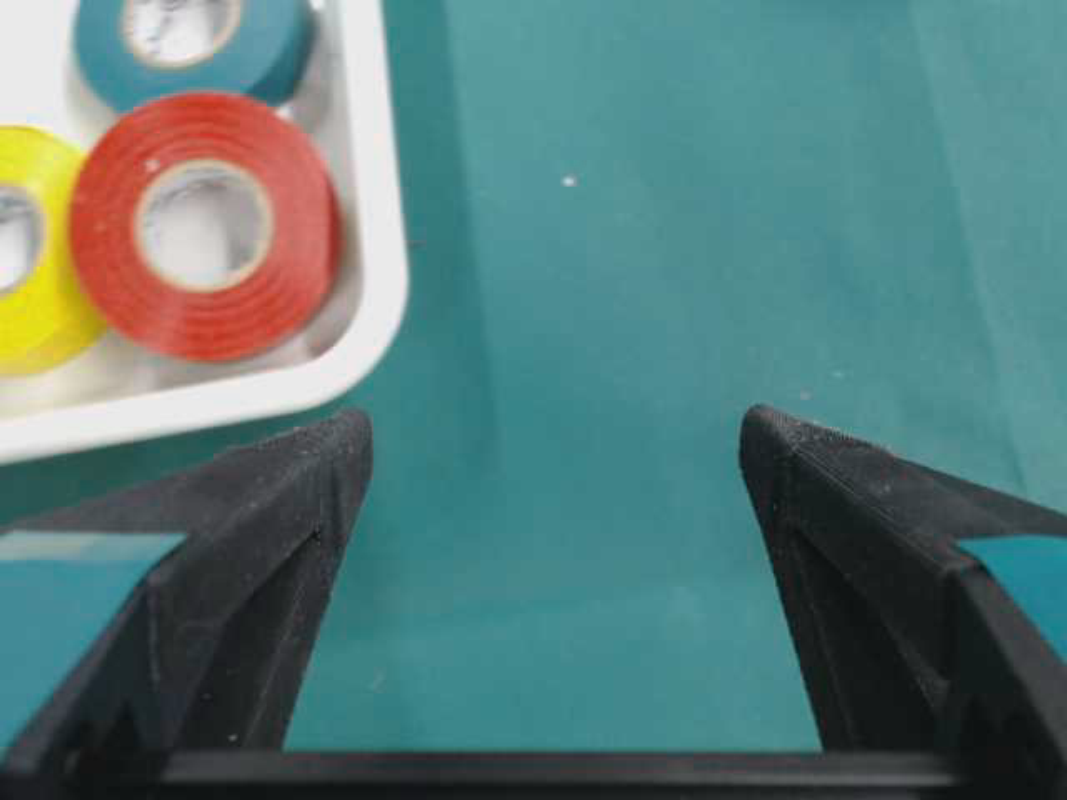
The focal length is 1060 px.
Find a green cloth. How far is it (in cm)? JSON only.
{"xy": [691, 209], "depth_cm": 30.2}
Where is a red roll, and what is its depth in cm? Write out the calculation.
Position in the image: (175, 134)
Edges: (70, 227), (339, 227)
Apparent size = 339 - 70 = 269 px
True size ~ 7.3 cm
Depth = focal length * true size / apparent size = 1060 * 7.3 / 269 = 28.8 cm
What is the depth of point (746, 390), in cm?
28.8
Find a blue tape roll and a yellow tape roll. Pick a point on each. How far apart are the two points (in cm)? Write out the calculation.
Blue tape roll: at (257, 59), depth ~ 31.4 cm
Yellow tape roll: at (50, 320), depth ~ 30.7 cm
Gap in the image plane ~ 9.7 cm
Depth gap = 31.4 - 30.7 = 0.7 cm
Straight-line distance = sqrt(gap in the image plane**2 + depth gap**2) = sqrt(9.7**2 + 0.7**2) = 9.7 cm
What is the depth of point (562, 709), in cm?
27.7
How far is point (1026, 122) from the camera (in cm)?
29.2
